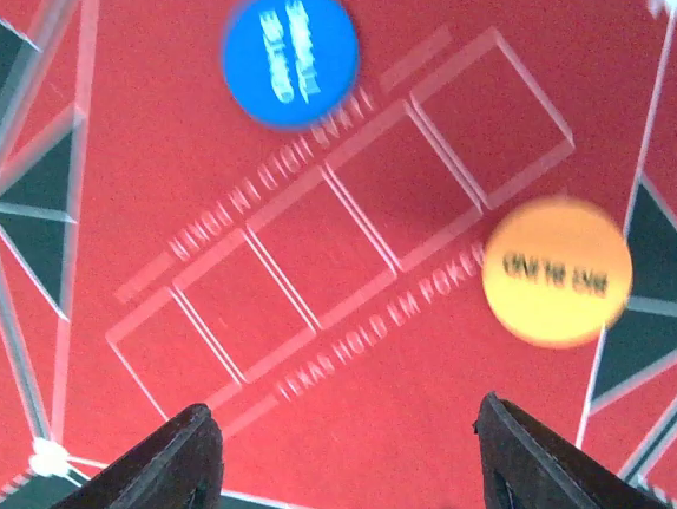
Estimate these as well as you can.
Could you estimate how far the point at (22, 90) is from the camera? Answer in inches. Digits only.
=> 7
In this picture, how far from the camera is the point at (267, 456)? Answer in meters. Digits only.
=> 0.18
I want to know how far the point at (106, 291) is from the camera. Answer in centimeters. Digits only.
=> 18
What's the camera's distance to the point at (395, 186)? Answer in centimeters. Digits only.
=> 16
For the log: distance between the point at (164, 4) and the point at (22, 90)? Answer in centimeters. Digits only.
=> 7
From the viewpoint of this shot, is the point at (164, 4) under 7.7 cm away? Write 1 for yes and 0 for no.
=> 0
